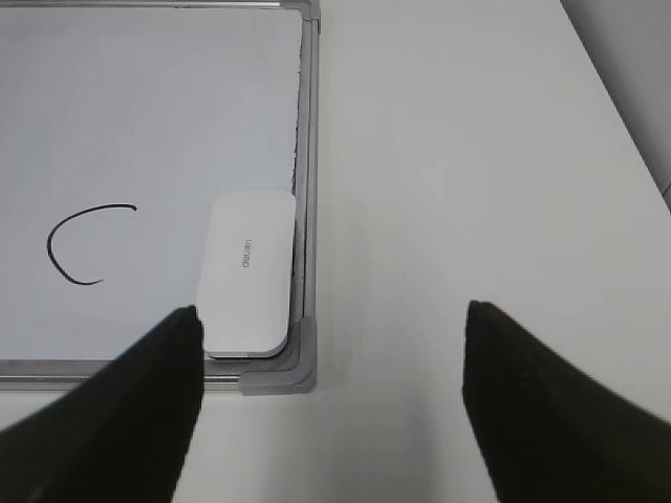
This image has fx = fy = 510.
Operator: What's the camera's distance to point [168, 140]? Roughly is fine. Spell it out.
Robot: Four hundred fifty-nine millimetres
Operator: Work out how far point [468, 244] is from the camera's viewpoint. Roughly is fine. Spell it out.
Robot: Four hundred five millimetres
Operator: Is the eraser farther from the camera than point [646, 249]?
Robot: No
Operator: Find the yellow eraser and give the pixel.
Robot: Not in this picture
